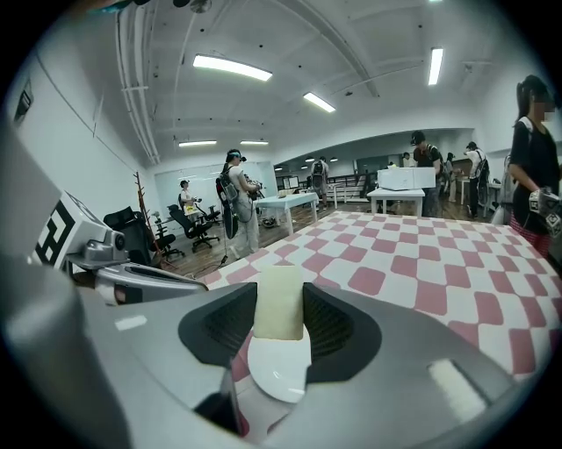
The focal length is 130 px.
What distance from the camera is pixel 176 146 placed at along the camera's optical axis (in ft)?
12.516

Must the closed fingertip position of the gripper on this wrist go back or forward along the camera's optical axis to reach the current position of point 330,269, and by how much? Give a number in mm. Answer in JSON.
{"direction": "forward", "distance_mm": 204}

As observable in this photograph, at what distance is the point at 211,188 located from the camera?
4737 mm

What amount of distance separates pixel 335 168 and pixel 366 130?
2.273 metres

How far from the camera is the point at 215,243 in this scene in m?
2.894

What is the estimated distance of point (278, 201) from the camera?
198.1cm

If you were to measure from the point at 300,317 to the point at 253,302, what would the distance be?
42 mm

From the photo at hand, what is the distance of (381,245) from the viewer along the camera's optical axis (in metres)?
0.347

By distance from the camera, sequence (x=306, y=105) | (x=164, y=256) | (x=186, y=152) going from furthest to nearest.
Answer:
(x=186, y=152)
(x=306, y=105)
(x=164, y=256)

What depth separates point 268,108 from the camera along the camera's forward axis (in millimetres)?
3524

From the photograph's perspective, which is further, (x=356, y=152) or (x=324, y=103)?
(x=356, y=152)

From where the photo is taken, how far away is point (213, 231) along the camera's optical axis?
3.889m

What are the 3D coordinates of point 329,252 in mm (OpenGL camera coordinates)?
(152, -98, -391)

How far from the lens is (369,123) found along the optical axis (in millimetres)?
2982

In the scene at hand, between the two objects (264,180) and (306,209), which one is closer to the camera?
(306,209)

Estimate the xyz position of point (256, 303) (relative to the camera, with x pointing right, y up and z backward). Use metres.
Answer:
(-0.020, -0.071, -0.101)

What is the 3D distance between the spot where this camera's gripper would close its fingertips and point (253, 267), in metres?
0.302

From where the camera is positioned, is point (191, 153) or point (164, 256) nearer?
point (164, 256)

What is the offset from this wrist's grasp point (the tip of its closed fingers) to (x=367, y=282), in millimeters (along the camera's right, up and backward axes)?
(191, -79, -130)

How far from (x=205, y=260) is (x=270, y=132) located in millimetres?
5689

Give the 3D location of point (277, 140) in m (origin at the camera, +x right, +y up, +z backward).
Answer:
(-0.114, 3.563, -5.410)

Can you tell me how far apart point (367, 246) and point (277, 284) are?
1.231 feet

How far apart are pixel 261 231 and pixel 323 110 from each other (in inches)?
175.26

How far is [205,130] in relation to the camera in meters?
3.859

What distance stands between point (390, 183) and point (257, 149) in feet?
17.933

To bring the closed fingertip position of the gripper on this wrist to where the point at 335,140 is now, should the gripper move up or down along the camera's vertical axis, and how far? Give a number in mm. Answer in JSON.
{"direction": "up", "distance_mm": 2769}

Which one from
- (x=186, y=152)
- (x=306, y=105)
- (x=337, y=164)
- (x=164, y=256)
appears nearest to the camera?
(x=164, y=256)
